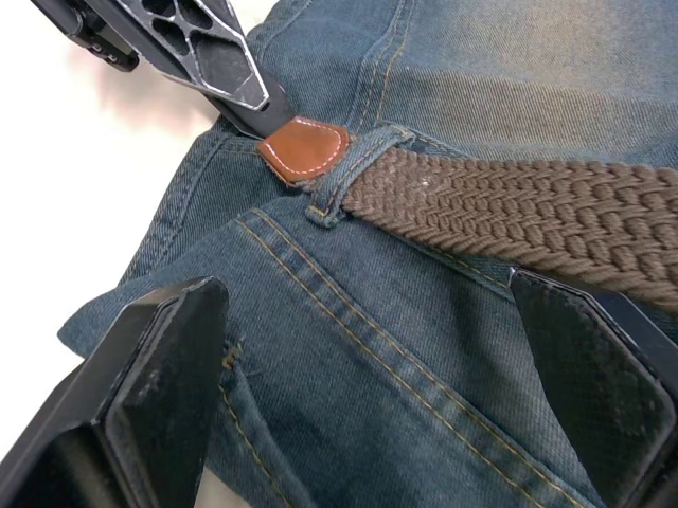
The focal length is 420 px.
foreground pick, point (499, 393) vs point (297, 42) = Point (499, 393).
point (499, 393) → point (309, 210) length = 7.6 cm.
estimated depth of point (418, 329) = 11.8 cm.
